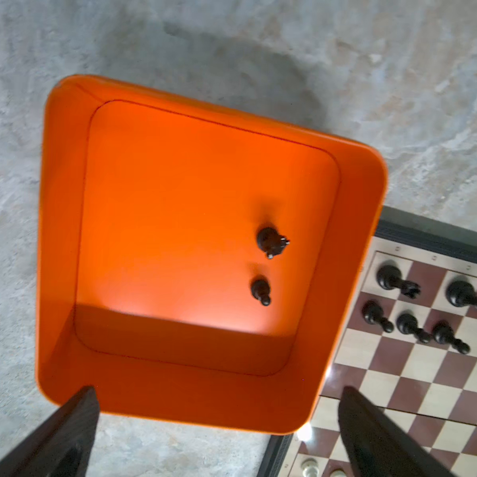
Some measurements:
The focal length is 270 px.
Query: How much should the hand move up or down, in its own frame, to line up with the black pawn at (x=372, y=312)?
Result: 49 mm down
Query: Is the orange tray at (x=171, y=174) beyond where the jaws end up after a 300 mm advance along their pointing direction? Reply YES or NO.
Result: NO
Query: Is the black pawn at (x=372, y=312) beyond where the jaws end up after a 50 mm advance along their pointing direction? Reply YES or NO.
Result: YES
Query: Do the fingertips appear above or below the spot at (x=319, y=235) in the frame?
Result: below
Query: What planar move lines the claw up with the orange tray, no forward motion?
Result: 31 mm left; 43 mm up
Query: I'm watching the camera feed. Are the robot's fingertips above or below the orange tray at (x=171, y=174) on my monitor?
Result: below
